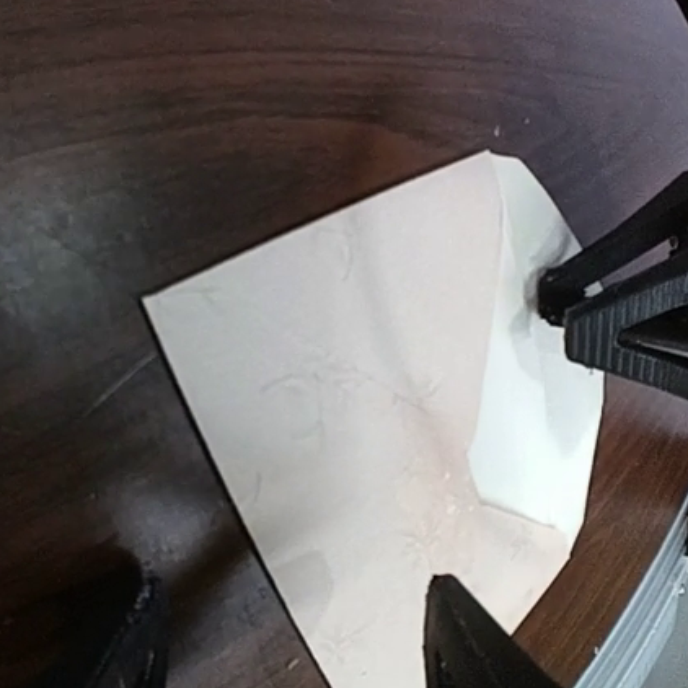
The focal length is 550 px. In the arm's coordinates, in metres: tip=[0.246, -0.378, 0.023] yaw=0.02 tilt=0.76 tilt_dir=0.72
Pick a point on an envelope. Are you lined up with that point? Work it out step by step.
Envelope: pixel (396, 419)
Spot straight below the gripper: (247, 572)
Gap right in the image ≈ 0.041 m
Gap up in the image ≈ 0.030 m
Image right, in the arm's axes = (cos(yaw), sin(yaw)) = (cos(0.02), sin(0.02)) = (1.000, 0.020)
Image up, in the arm's axes = (-sin(yaw), cos(yaw)) = (-0.020, 1.000)
Move = gap right * image right + gap up * image up = 0.041 * (1.000, 0.020) + 0.030 * (-0.020, 1.000) = (0.040, 0.031) m
Goal = tip + move = (0.246, -0.378) + (0.040, 0.031) = (0.286, -0.347) m
Distance to move = sqrt(0.040^2 + 0.031^2) = 0.051 m
Lined up (within 0.02 m)? 0.051 >= 0.02, so no
